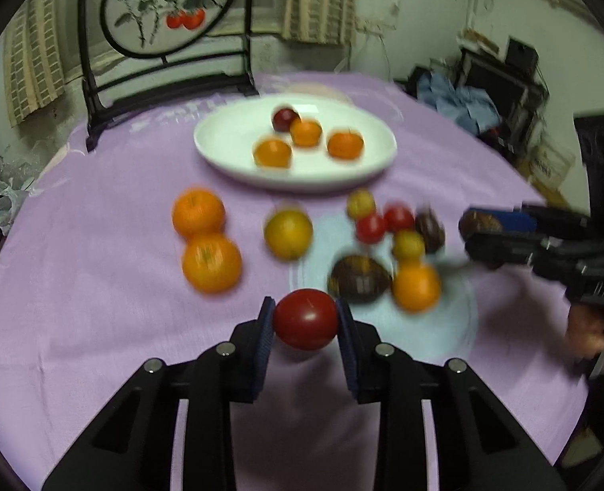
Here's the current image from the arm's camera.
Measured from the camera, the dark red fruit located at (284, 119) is 29 centimeters away.
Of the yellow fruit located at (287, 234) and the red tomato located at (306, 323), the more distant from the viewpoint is the yellow fruit.
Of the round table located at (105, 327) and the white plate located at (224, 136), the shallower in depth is the round table.
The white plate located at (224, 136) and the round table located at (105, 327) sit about 27 centimeters from each other.
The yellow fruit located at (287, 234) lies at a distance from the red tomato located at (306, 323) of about 8 centimeters.
